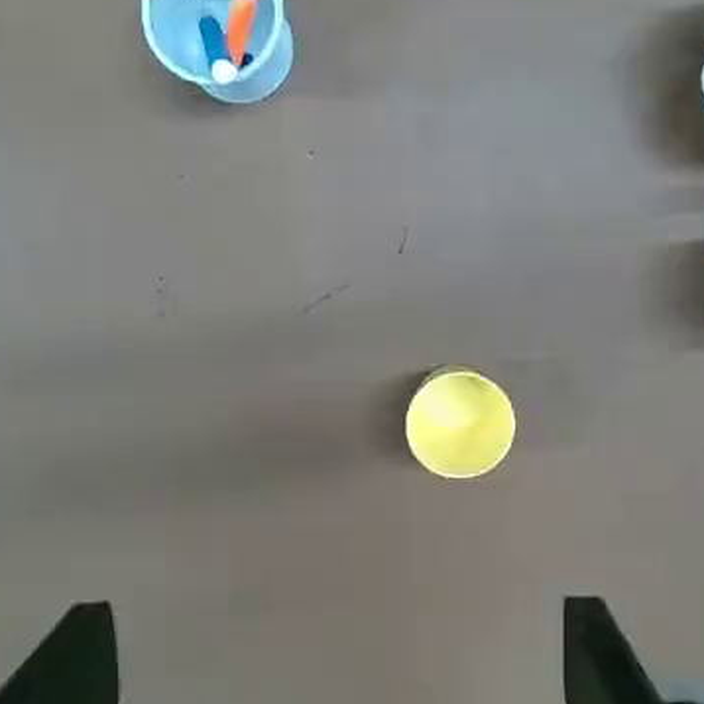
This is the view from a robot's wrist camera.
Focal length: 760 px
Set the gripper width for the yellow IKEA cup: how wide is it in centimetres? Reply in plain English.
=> The yellow IKEA cup is roughly 7.9 centimeters across.
